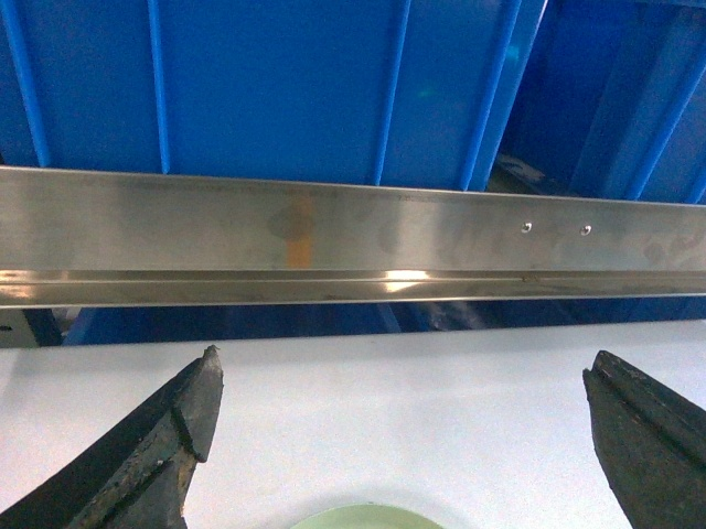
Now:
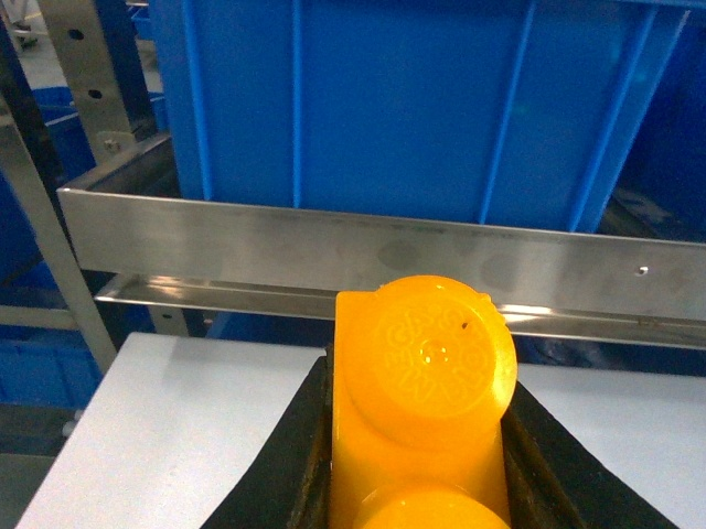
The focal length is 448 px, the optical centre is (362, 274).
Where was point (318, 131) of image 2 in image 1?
[185, 79]
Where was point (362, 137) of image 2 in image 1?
[240, 87]
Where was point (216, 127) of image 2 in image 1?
[45, 69]
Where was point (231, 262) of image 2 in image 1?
[84, 246]
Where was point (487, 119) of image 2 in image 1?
[377, 69]
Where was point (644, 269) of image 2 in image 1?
[529, 225]
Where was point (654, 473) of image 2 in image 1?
[545, 416]
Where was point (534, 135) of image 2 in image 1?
[425, 88]
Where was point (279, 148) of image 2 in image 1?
[137, 99]
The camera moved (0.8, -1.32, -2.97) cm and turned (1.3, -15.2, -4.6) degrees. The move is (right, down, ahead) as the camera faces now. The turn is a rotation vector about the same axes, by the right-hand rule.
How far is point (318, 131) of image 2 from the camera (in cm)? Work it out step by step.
Same point in image 1: (185, 79)
Lens distortion: small
With the camera's turn undone = (185, 79) rotated by (-1.3, 15.2, 4.6) degrees = (327, 94)
Disparity in y = 94 - 131 = -37 px
Pixels from centre = 94 - 274 = -180 px
Depth = (focal length * move down - pixels from centre * move ahead) / disparity = (448 * (-1.32) - (-180) * (-2.97)) / (-37) = (-591.36 - 534.6) / (-37) = -1125.96 / (-37) = 30.4 cm
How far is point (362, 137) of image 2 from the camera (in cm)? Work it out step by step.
Same point in image 1: (240, 87)
Lens distortion: small
With the camera's turn undone = (240, 87) rotated by (-1.3, 15.2, 4.6) degrees = (376, 100)
Disparity in y = 100 - 137 = -37 px
Pixels from centre = 100 - 274 = -174 px
Depth = (focal length * move down - pixels from centre * move ahead) / disparity = (448 * (-1.32) - (-174) * (-2.97)) / (-37) = (-591.36 - 516.78) / (-37) = -1108.14 / (-37) = 29.9 cm
